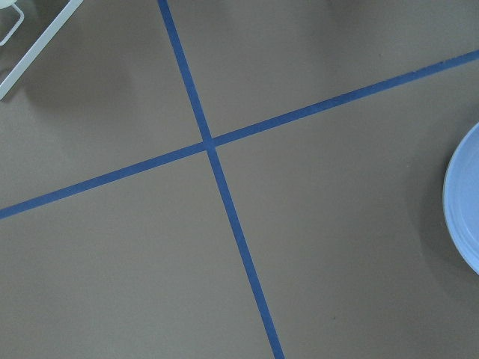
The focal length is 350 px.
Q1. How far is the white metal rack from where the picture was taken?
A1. Depth: 37.8 cm.

